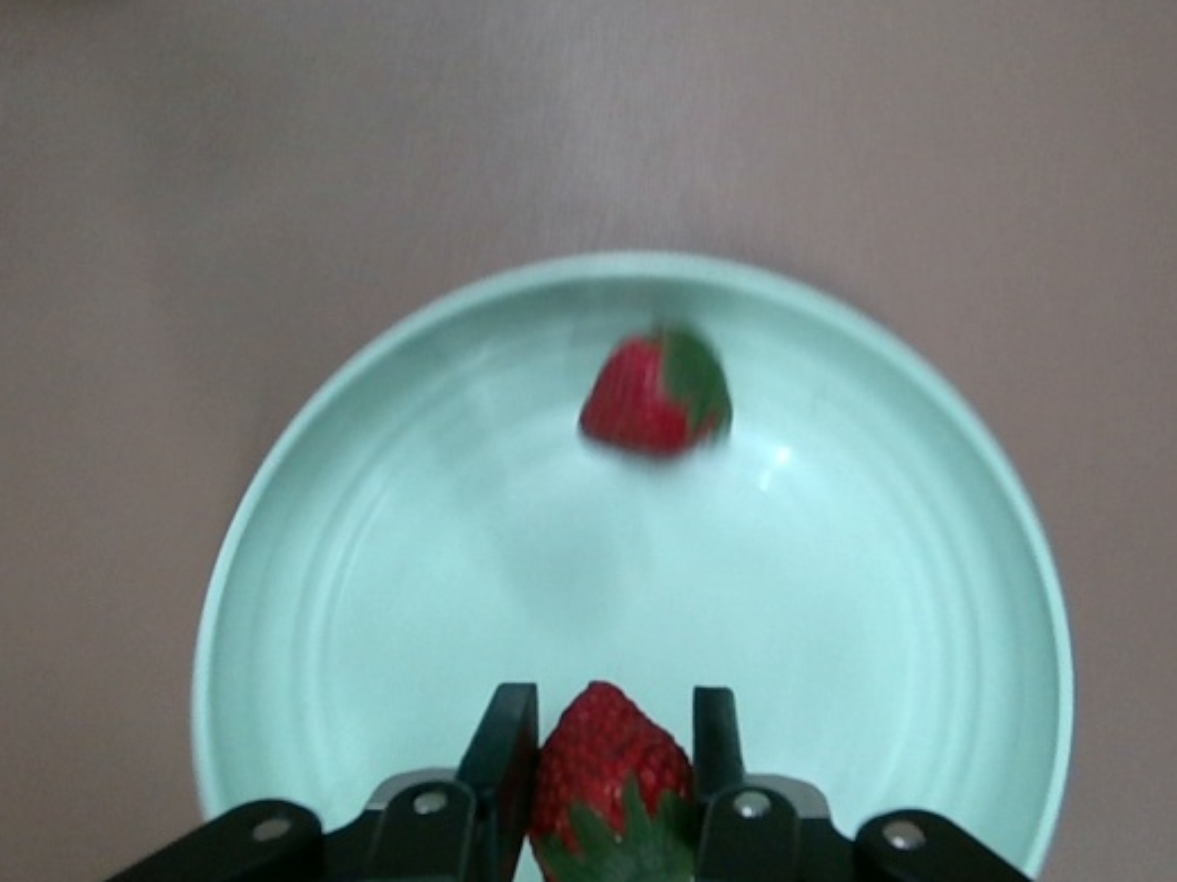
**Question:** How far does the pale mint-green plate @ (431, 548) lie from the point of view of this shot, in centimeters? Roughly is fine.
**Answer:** Its depth is about 22 centimeters.

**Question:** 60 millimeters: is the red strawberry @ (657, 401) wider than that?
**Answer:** No.

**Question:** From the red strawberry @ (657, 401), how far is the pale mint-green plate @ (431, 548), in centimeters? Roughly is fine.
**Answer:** 7 centimeters

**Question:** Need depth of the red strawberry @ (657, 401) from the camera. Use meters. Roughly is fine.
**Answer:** It's 0.20 meters away.

